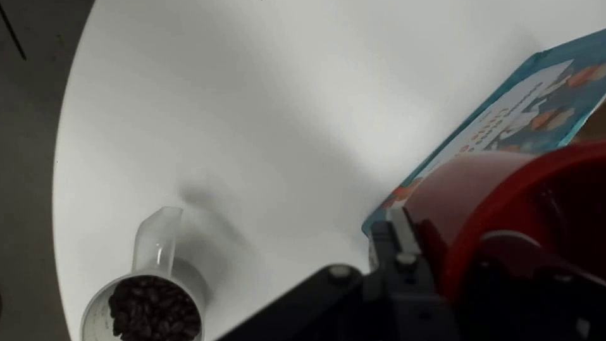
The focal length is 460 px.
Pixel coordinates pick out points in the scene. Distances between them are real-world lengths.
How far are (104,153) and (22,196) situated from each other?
0.84 meters

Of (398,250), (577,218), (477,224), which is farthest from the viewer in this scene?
(577,218)

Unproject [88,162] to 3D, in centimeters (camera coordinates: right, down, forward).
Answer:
(-18.3, -0.6, 40.9)

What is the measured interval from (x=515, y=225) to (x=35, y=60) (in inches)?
46.08

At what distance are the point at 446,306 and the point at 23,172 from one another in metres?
1.21

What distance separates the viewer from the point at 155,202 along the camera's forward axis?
411 mm

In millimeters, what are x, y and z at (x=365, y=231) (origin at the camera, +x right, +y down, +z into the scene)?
(57, 55, 413)

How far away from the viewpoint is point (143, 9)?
1.327 feet

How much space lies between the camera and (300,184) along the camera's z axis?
0.42m

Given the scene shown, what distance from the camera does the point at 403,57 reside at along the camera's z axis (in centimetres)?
41.9

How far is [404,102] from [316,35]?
0.323 ft

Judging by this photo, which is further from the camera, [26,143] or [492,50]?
[26,143]

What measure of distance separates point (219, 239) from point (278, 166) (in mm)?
84

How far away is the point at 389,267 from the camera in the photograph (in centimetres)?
12.6

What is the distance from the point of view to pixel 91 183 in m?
0.41

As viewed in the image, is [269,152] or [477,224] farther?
[269,152]

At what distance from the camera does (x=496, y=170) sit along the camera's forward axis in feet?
0.43

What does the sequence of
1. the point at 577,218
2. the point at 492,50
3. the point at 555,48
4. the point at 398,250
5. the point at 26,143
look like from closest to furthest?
the point at 398,250
the point at 577,218
the point at 555,48
the point at 492,50
the point at 26,143

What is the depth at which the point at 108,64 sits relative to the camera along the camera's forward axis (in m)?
0.41

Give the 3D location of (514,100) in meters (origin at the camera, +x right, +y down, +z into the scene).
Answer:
(0.173, -0.057, 0.373)

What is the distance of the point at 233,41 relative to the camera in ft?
1.34

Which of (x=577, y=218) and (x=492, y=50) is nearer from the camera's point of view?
(x=577, y=218)

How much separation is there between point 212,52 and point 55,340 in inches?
39.77
